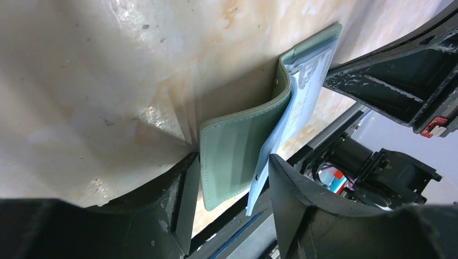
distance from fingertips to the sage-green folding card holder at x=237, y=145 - 0.5 in
